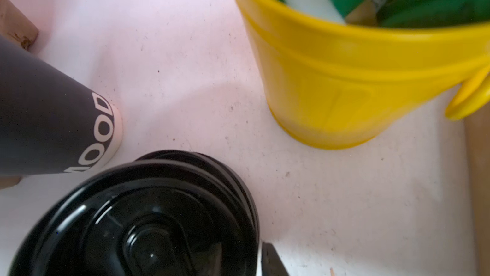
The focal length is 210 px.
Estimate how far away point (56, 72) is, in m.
0.14
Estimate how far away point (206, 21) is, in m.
0.20
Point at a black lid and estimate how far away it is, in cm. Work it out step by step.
Location: (113, 256)
Edge pixels: (26, 238), (258, 236)
Span in pixels = √((258 − 26)² + (238 − 236)²) = 232 px
Physical span ≈ 10.2 cm
Distance from the camera = focal length × physical span / span in pixels = 210 × 10.2 / 232 = 9.2 cm
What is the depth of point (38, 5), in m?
0.27
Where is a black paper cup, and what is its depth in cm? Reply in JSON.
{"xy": [31, 123], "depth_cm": 11.8}
